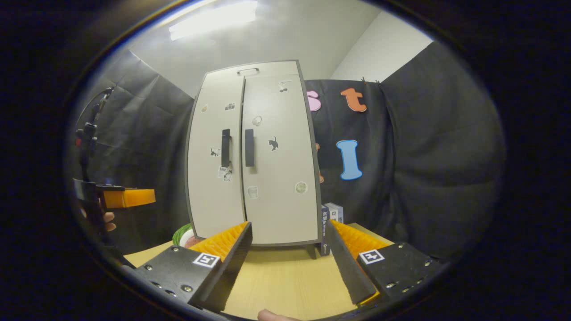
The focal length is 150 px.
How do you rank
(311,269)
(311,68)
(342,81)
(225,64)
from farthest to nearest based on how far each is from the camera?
(311,68) → (225,64) → (342,81) → (311,269)

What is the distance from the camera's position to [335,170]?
962 mm

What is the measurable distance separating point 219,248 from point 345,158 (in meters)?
1.00

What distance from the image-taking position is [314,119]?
1022 mm

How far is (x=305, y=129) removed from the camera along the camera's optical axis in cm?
52.1

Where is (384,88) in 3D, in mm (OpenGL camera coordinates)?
(932, 809, -945)

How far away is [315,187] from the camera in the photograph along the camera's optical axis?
1.602 ft

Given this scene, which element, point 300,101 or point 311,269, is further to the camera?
point 300,101

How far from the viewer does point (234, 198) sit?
0.48 m

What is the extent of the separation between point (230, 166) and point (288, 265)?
0.50 metres

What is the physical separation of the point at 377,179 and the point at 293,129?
0.82 metres

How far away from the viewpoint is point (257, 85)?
22.19 inches

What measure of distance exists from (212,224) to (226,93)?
65.1 cm

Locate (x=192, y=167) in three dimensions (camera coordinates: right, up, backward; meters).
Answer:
(-0.388, -0.017, -0.500)

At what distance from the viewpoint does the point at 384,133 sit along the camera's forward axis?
36.54 inches

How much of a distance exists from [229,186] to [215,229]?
8.62 inches

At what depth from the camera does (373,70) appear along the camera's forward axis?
1.04 m

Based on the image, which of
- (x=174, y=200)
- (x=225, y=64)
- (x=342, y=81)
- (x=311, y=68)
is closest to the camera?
(x=174, y=200)

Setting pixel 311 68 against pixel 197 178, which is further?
pixel 311 68

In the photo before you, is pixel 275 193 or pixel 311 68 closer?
pixel 275 193

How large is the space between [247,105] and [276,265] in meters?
0.76

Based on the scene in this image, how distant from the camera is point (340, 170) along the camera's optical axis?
95.8 centimetres

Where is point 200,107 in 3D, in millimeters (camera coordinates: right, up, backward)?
(-409, 302, -540)
